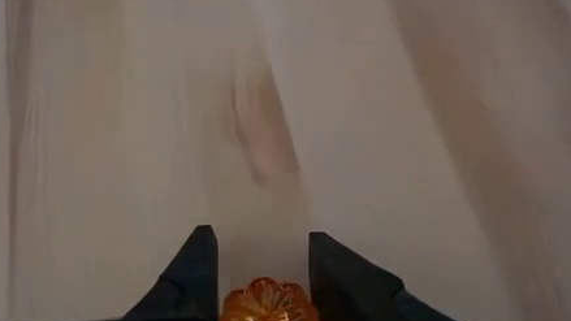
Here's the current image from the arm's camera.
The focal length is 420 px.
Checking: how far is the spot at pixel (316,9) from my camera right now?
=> ~14.7 centimetres
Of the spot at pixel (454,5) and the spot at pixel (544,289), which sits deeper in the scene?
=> the spot at pixel (454,5)
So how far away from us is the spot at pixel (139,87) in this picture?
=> ~14.2 centimetres
